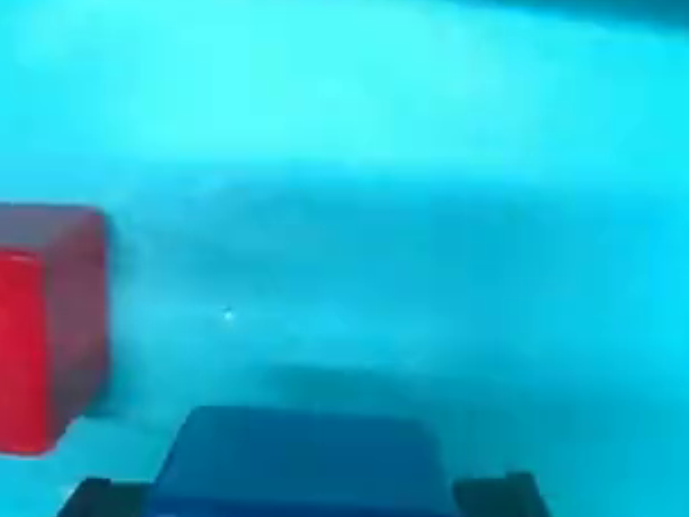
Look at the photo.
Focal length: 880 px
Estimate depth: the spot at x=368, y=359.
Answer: 24.7 cm
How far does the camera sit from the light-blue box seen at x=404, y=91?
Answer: 22.9 cm
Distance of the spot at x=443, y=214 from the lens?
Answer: 23.6 cm
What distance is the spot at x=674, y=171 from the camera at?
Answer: 23.2 cm
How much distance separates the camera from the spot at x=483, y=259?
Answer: 23.9 cm
